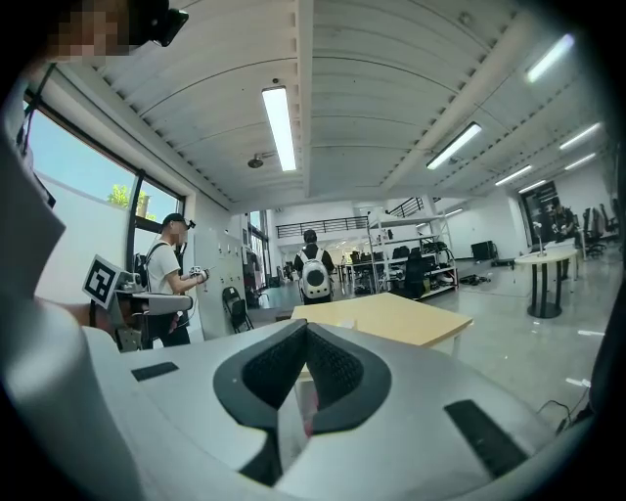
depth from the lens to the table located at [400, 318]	2.7 feet
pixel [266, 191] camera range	10.1 feet
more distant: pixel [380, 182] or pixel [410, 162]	pixel [380, 182]
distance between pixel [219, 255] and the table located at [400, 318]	7.6 feet
